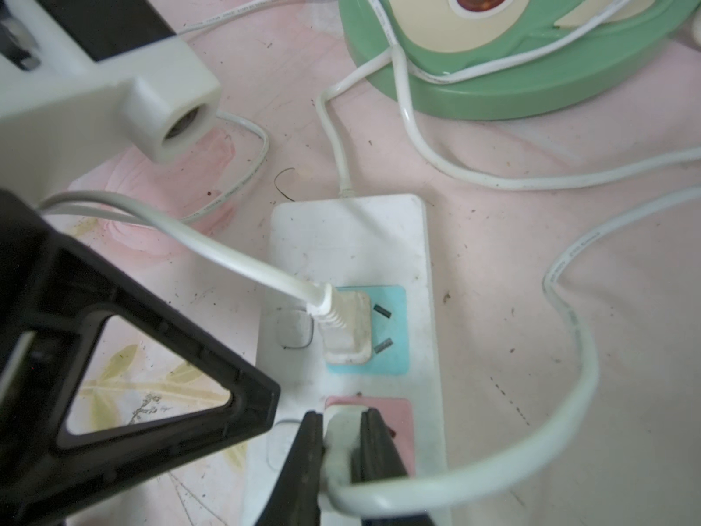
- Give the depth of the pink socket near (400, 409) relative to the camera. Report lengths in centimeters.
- roughly 11.7 centimetres
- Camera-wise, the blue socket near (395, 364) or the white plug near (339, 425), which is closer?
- the white plug
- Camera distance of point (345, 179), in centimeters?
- roughly 18.0 centimetres
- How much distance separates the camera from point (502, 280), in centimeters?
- roughly 15.3 centimetres
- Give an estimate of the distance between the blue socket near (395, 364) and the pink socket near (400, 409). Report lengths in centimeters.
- roughly 1.6 centimetres
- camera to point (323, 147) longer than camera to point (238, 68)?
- no
